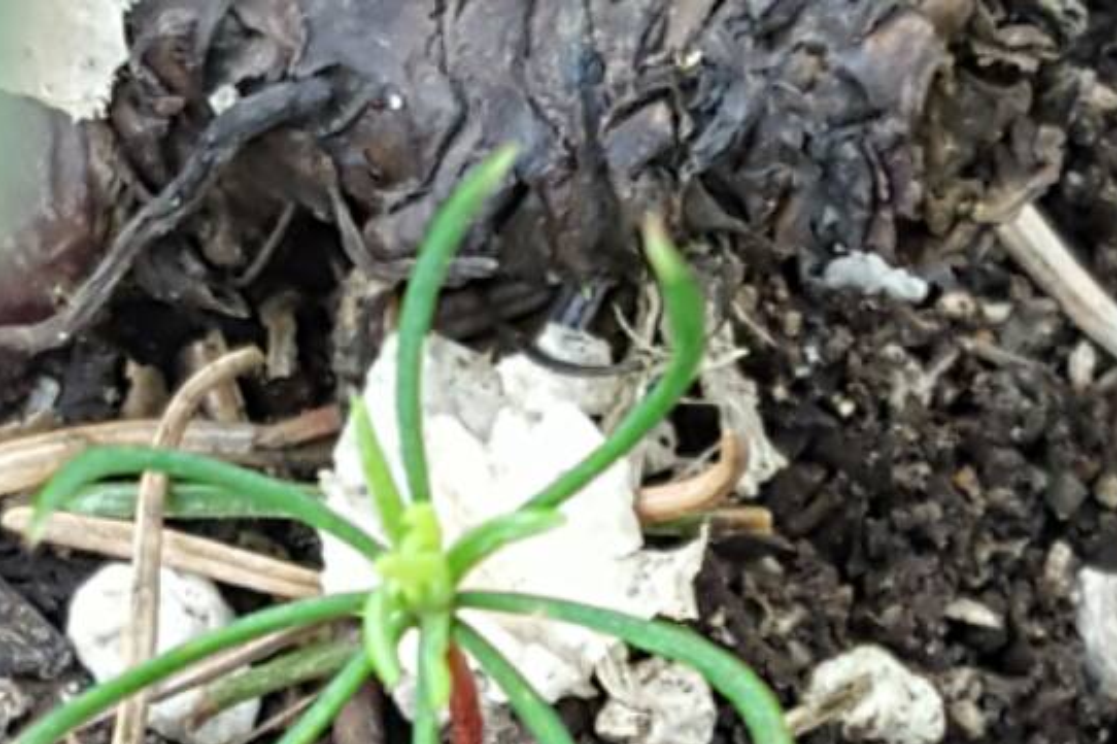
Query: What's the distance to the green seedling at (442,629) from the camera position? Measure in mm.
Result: In camera coordinates, the green seedling at (442,629) has a depth of 92mm.
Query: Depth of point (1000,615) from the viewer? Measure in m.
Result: Point (1000,615) is at a depth of 0.118m.
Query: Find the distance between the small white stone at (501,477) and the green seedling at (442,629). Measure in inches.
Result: The green seedling at (442,629) lies at a distance from the small white stone at (501,477) of about 0.6in.
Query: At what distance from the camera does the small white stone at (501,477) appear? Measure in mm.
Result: Seen from the camera, the small white stone at (501,477) lies at a depth of 107mm.
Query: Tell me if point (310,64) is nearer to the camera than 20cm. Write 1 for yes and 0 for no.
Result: 1
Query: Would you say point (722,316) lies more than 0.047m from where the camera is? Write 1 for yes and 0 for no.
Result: 1
